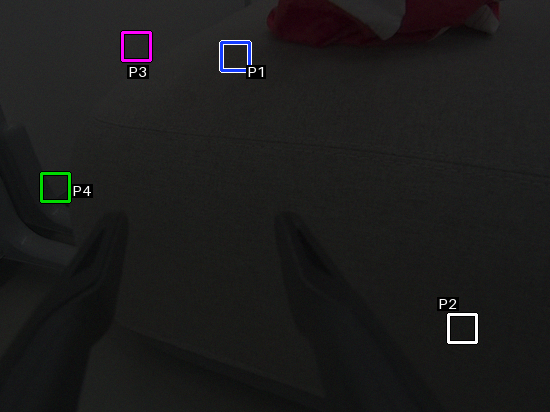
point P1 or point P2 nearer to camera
point P2
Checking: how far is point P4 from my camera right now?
~0.638 meters
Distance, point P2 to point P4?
~0.642 meters
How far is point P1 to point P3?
~0.564 meters
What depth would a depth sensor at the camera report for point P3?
~0.790 meters
